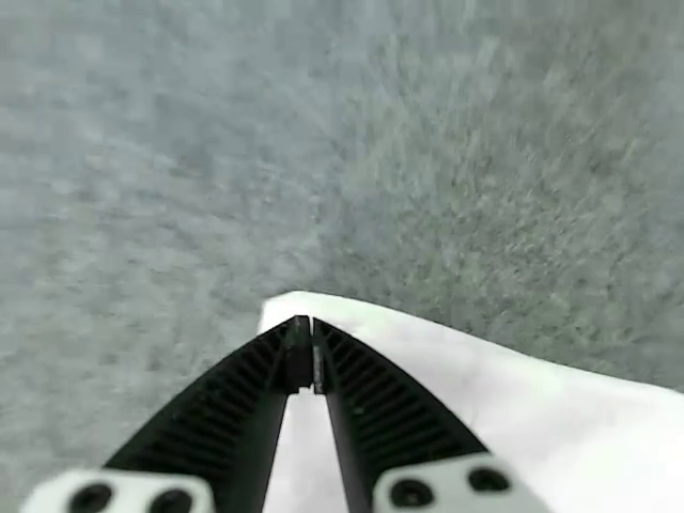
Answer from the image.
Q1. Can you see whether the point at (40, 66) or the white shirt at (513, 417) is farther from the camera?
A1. The white shirt at (513, 417).

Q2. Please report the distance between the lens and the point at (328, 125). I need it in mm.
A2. 131 millimetres.

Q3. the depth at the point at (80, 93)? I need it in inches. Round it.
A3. 5 inches.

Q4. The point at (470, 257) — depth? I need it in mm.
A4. 146 millimetres.

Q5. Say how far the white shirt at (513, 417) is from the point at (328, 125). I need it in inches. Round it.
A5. 4 inches.

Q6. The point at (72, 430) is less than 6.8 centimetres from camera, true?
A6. No.

